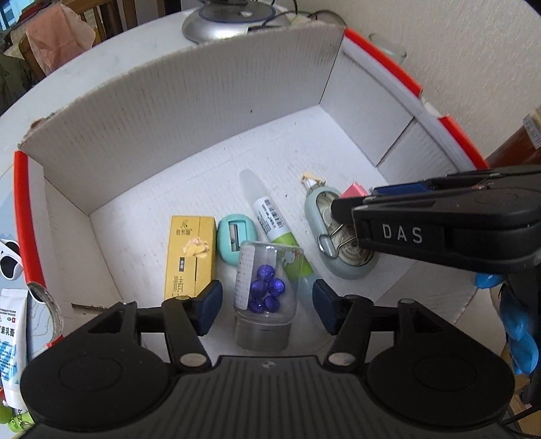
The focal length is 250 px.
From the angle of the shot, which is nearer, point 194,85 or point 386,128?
point 194,85

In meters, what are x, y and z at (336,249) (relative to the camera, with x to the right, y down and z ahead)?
(0.055, 0.019, 0.195)

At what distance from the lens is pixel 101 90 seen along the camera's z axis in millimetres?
115

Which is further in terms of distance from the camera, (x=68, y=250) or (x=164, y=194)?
(x=164, y=194)

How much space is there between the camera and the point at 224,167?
228mm

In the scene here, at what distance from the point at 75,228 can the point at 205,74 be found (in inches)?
5.95

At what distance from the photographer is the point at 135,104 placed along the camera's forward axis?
0.142 metres

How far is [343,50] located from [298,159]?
4.80 inches

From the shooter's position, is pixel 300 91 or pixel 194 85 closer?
pixel 194 85

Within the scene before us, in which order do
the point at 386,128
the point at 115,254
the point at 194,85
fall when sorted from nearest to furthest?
the point at 194,85
the point at 115,254
the point at 386,128

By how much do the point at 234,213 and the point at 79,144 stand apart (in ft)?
0.426

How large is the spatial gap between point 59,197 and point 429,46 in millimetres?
561

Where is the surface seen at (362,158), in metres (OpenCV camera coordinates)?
(0.102, -0.072, 0.253)

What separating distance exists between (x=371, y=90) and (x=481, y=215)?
0.191 m

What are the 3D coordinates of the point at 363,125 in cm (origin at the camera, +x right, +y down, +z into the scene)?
(9.9, -10.3, 23.2)

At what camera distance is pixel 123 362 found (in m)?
0.052

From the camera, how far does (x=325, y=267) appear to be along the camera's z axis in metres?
0.206

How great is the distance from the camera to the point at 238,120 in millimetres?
224

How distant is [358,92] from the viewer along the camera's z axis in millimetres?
213

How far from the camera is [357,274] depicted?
19.2cm

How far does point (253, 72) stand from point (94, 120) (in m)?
0.129

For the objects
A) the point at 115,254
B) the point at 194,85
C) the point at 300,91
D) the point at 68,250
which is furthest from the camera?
the point at 300,91

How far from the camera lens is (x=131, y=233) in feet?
0.642
